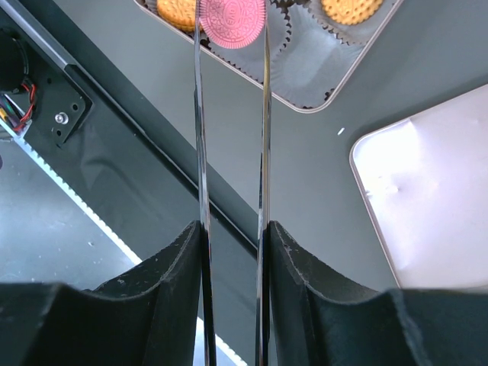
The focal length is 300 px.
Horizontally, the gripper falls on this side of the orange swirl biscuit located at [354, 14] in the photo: left
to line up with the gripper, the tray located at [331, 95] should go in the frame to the left.
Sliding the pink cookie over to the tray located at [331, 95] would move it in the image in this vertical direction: down.
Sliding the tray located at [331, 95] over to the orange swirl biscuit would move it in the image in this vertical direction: up.
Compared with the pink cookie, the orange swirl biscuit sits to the right in the photo.
